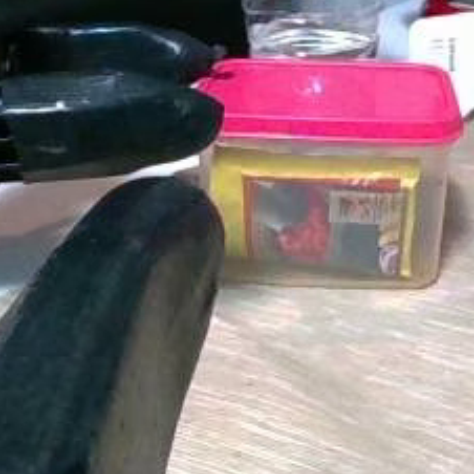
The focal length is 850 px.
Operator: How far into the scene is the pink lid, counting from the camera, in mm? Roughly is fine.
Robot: about 291 millimeters
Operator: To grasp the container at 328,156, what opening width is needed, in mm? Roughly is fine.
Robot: about 82 millimeters
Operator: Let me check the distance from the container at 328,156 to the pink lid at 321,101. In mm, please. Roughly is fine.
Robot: about 23 millimeters
